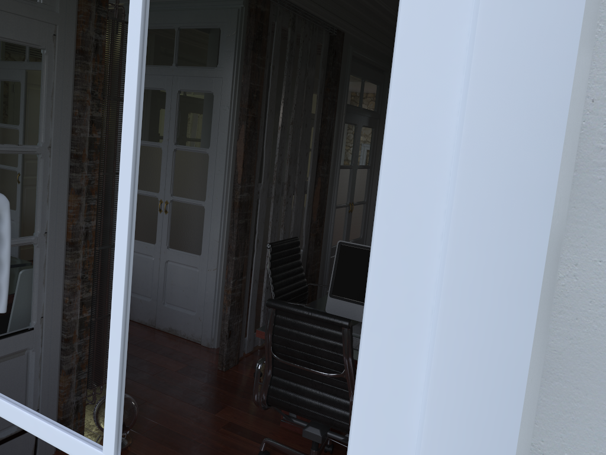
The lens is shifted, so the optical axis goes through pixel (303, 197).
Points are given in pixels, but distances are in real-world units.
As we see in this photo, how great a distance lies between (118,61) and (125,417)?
187cm

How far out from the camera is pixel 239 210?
377cm

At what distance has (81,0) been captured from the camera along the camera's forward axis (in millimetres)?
2526

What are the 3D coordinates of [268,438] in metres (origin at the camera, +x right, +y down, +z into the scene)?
(-0.18, 1.30, 2.84)

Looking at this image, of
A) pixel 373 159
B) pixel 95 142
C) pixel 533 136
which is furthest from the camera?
pixel 373 159

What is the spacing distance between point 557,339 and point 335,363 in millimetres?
2018

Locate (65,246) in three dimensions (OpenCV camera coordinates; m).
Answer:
(-1.21, 0.25, 2.66)

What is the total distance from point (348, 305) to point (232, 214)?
1.25 m

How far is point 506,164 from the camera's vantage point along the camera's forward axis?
32 cm

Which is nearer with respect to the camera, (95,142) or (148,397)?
(95,142)

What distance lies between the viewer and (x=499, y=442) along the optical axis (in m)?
0.33

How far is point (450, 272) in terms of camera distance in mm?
338

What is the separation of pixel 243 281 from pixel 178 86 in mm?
1688

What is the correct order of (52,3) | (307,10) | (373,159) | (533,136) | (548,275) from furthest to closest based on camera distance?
1. (373,159)
2. (307,10)
3. (52,3)
4. (533,136)
5. (548,275)

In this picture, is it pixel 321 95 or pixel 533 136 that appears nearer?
pixel 533 136

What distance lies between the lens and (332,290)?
2979 mm

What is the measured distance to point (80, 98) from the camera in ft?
8.48

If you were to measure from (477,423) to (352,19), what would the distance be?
481 centimetres

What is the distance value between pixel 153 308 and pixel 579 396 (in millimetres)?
4501

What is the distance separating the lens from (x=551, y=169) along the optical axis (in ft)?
1.01

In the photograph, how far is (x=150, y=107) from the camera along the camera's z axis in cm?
450

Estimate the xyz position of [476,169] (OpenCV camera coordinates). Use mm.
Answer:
(108, -18, 327)

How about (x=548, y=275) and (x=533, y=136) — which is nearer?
(x=548, y=275)
